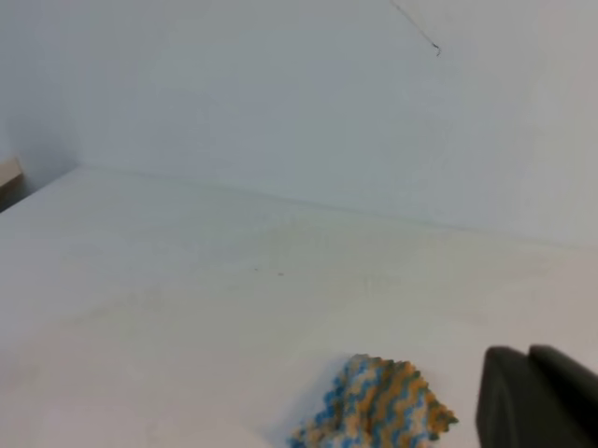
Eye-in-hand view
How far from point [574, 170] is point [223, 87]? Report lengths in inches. Around 18.7 inches.
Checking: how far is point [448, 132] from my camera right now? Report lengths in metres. Around 0.589 metres.
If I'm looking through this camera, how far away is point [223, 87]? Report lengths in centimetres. Around 67.6 centimetres.
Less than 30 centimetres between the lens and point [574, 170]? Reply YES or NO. NO.
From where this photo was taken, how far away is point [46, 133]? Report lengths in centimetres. Around 84.6 centimetres.
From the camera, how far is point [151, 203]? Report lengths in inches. Around 29.4 inches.
